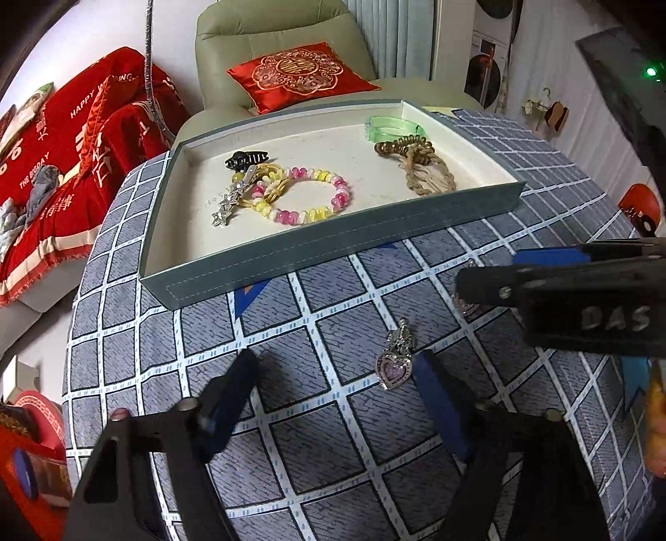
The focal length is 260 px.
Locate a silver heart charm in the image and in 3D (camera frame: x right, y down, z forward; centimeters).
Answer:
(395,360), at (2.9, 3.7, 11.9)

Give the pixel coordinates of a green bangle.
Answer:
(395,127)

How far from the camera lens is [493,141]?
28.6cm

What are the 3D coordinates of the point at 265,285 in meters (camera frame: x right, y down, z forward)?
(-0.042, 0.000, 0.149)

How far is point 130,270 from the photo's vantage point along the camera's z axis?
158 millimetres

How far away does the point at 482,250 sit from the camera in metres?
0.161

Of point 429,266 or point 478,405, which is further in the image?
point 429,266

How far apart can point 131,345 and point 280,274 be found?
0.374 ft

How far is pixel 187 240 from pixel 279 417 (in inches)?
5.63

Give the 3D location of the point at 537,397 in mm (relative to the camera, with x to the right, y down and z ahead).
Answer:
(114, 64, 101)

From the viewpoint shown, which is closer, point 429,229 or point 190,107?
point 429,229

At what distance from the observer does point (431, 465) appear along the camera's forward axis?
0.091 metres

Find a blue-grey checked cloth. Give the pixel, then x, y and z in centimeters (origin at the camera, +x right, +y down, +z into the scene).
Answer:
(291, 436), at (-2.0, 7.0, 10.2)

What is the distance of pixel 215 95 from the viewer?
0.721 m

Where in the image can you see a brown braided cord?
[421, 167]

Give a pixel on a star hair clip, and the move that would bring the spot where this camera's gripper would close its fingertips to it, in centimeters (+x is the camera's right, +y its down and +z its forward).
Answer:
[227, 204], offset (-8.3, -9.7, 4.8)

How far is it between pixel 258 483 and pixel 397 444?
2.63 inches

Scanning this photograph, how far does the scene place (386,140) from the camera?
0.235 metres

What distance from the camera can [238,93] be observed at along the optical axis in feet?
2.358

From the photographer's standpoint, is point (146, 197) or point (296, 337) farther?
point (146, 197)

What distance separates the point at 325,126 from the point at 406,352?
0.276m

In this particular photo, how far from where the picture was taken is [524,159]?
262 mm

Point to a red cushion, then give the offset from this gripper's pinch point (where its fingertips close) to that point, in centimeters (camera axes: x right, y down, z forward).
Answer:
(299,74), offset (-11.5, -70.5, 48.1)
